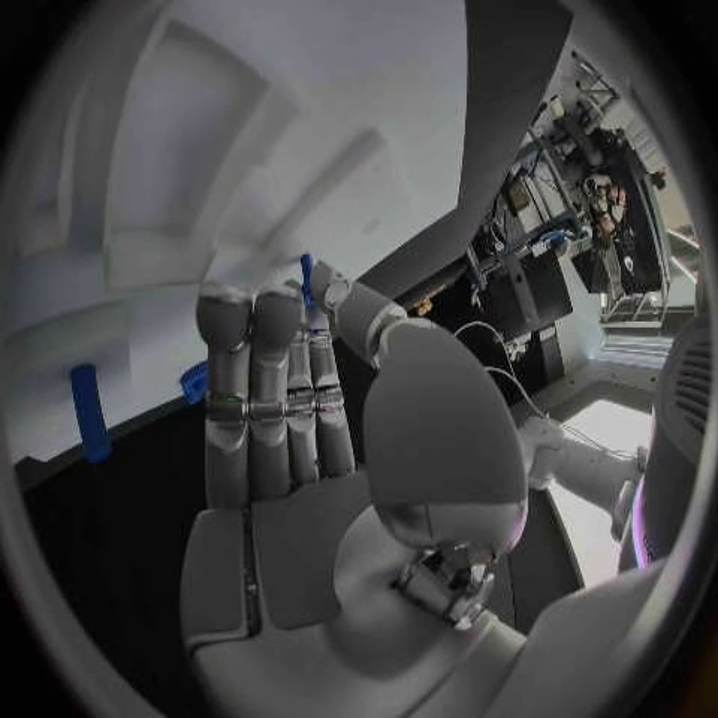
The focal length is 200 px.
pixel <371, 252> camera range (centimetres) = 19.6
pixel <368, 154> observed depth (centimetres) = 7.9
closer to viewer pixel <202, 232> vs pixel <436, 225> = pixel <202, 232>
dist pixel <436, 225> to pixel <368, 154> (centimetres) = 17.4
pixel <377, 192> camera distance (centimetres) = 10.9
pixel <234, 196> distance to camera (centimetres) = 6.3
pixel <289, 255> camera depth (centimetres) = 12.3
